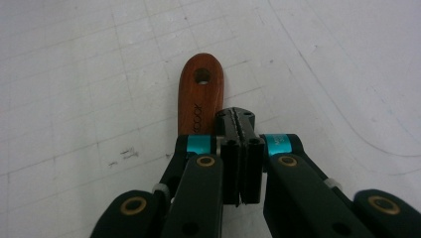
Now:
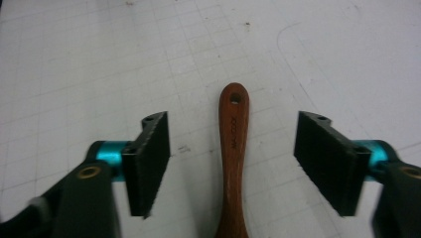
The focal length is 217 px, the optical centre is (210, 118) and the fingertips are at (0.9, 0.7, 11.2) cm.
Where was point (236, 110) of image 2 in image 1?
[203, 94]
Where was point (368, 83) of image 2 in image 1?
[400, 48]
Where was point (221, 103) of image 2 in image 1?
[182, 84]
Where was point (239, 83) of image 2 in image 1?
[210, 54]
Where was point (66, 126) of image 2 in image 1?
out of view
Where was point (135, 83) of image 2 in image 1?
[68, 60]
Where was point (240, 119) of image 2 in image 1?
[208, 107]
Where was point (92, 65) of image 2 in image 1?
[11, 37]
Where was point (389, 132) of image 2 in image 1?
out of view
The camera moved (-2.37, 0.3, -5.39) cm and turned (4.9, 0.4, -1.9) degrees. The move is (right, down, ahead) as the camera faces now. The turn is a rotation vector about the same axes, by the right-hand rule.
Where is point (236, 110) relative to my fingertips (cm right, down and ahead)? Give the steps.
Match in image 1: (203, 94)
Lens distortion: small
Corrected for the turn = (203, 94) rotated by (-4.9, -0.4, 1.9) degrees = (202, 112)
Parallax in x = 202 − 236 = -34 px
Pixels from centre = 202 − 210 = -8 px
Depth = (focal length × move right − pixels from centre × move ahead) / parallax = (217 × (-2.37) − (-8) × (-5.39)) / (-34) = (-514.29 − 43.12) / (-34) = -557.41 / (-34) = 16.4 cm
Right of the camera = (x − centre x) × depth / focal length = (236 − 210) × 16.4 / 217 = 2.0 cm
Down from the camera = (y − centre y) × depth / focal length = (110 − 118) × 16.4 / 217 = -0.6 cm
Offset = (right, down, depth) − fingertips = (2.0, -0.6, 16.4) − (0.9, 0.7, 11.2) = (1.1, -1.3, 5.2) cm
Would closing now pinch that exact spot? no
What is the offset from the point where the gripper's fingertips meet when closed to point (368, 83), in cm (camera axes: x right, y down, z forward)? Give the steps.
Match in image 1: (400, 48)
Lens distortion: small
Corrected for the turn = (400, 48) rotated by (-4.9, -0.4, 1.9) degrees = (395, 74)
Parallax in x = 395 − 368 = 27 px
Pixels from centre = 395 − 210 = 185 px
Depth = (focal length × move right − pixels from centre × move ahead) / parallax = (217 × (-2.37) − 185 × (-5.39)) / 27 = (-514.29 − (-997.15)) / 27 = 482.86 / 27 = 17.9 cm
Right of the camera ≈ 13.2 cm
Down from the camera ≈ -2.9 cm
Offset = (right, down, depth) − fingertips = (13.2, -2.9, 17.9) − (0.9, 0.7, 11.2) = (12.3, -3.6, 6.7) cm
Would closing now pinch that exact spot? no
